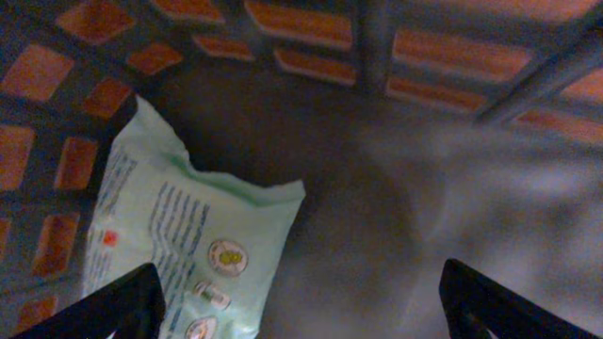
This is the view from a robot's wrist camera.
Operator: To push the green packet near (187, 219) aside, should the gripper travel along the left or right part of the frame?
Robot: left
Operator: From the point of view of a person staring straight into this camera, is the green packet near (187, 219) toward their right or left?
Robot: right
